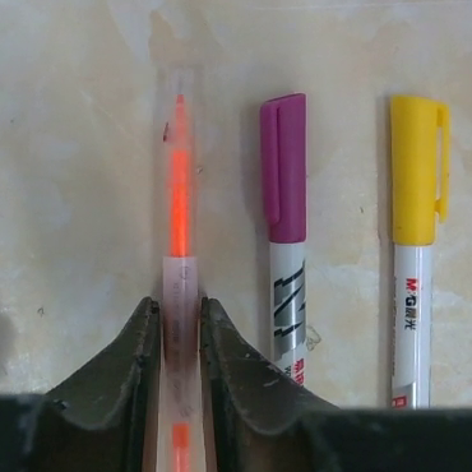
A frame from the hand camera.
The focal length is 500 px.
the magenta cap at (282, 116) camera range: 13.4 cm
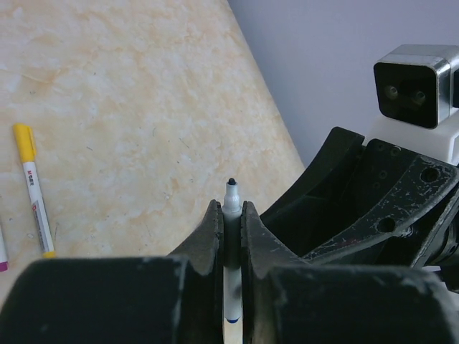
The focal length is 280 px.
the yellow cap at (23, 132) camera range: 28.1 cm
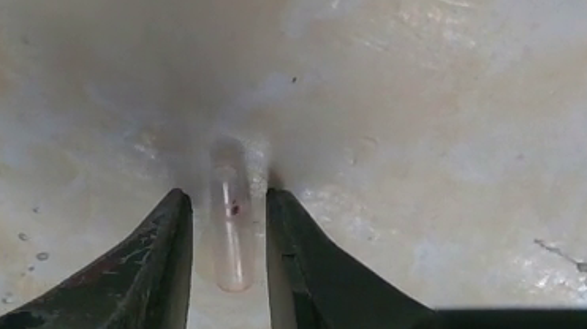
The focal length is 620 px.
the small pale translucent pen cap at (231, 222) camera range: 15.4 cm
